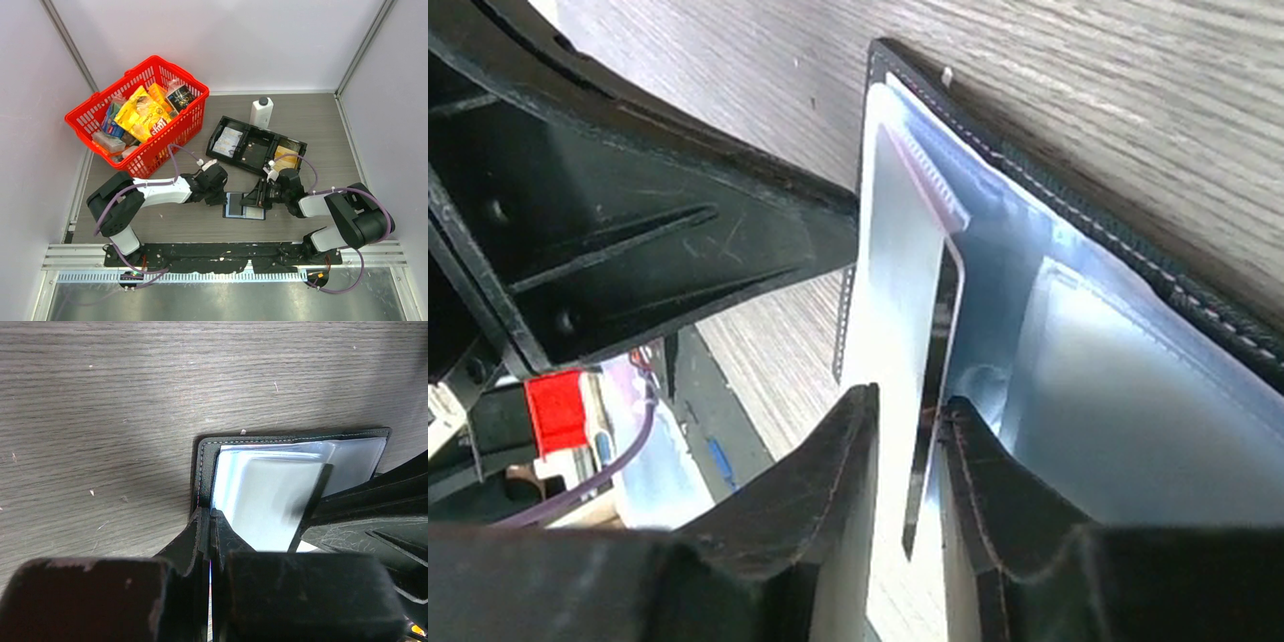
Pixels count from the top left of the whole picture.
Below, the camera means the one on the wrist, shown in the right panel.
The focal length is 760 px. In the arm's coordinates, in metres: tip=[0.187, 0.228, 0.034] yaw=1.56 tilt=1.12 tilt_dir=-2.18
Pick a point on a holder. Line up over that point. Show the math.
Holder: pixel (1226, 429)
Going straight down, the gripper lands at: (917, 400)
Offset right in the picture ~ 0.059 m
Offset up in the picture ~ 0.017 m (measured parallel to the ground, though from here the point appears below the landing spot)
Picture right, in the arm's axes = (cos(yaw), sin(yaw)) = (cos(1.56), sin(1.56)) = (0.011, 1.000)
Picture up, in the arm's axes = (-sin(yaw), cos(yaw)) = (-1.000, 0.011)
Move = offset right * picture right + offset up * picture up = 0.059 * (0.011, 1.000) + 0.017 * (-1.000, 0.011) = (-0.016, 0.059) m
New position = tip + move = (0.187, 0.228) + (-0.016, 0.059) = (0.171, 0.287) m
Length of the move = sqrt((-0.016)**2 + 0.059**2) = 0.061 m
Lined up before moving (within 0.02 m)? 0.061 >= 0.02, so no
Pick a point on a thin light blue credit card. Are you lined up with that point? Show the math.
Thin light blue credit card: pixel (913, 295)
Going straight down, the gripper lands at: (917, 400)
Offset right in the picture ~ -0.006 m
Offset up in the picture ~ 0.020 m
Picture right, in the arm's axes = (cos(yaw), sin(yaw)) = (cos(1.56), sin(1.56)) = (0.011, 1.000)
Picture up, in the arm's axes = (-sin(yaw), cos(yaw)) = (-1.000, 0.011)
Move = offset right * picture right + offset up * picture up = -0.006 * (0.011, 1.000) + 0.020 * (-1.000, 0.011) = (-0.020, -0.006) m
New position = tip + move = (0.187, 0.228) + (-0.020, -0.006) = (0.167, 0.222) m
Length of the move = sqrt((-0.020)**2 + (-0.006)**2) = 0.021 m
Lined up (within 0.02 m)? 0.021 >= 0.02, so no
